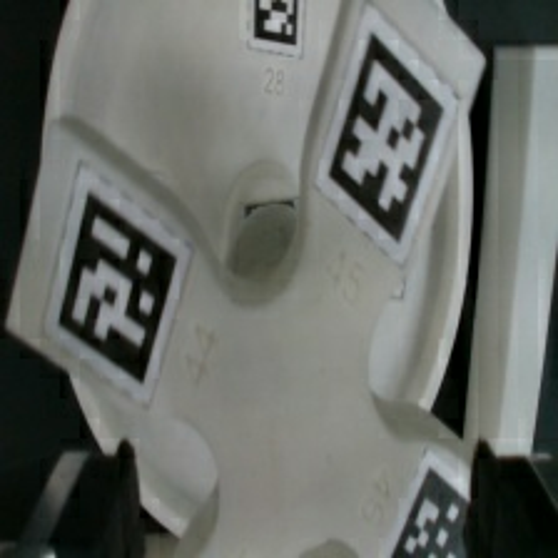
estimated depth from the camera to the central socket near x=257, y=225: 19 cm
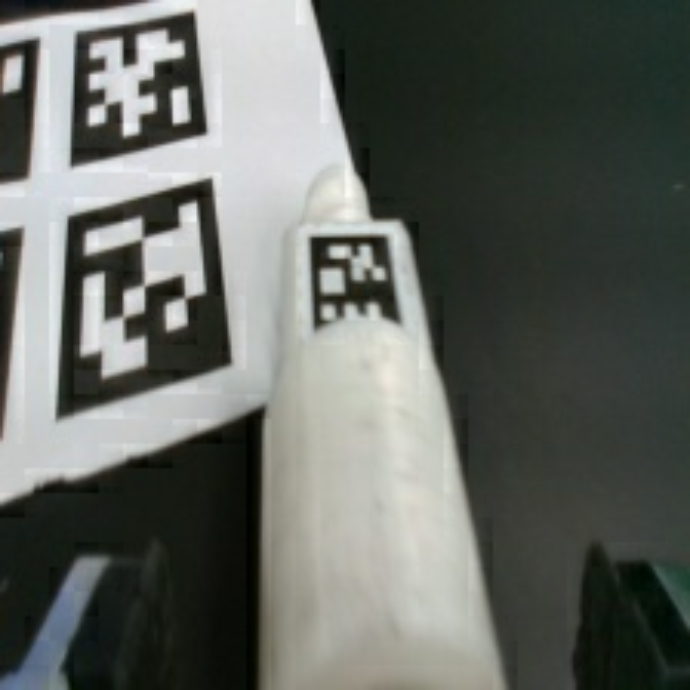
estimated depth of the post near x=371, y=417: 9 cm
